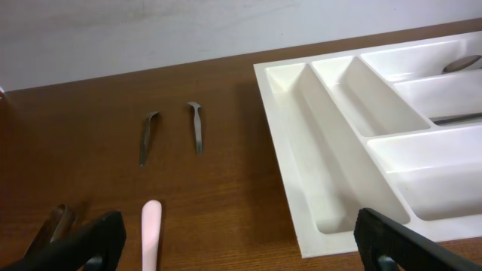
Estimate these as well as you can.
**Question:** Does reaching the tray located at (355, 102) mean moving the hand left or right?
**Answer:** right

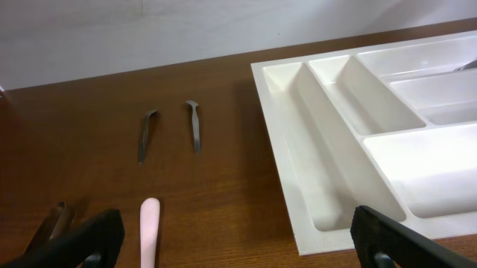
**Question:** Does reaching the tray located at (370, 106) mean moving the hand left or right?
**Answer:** right

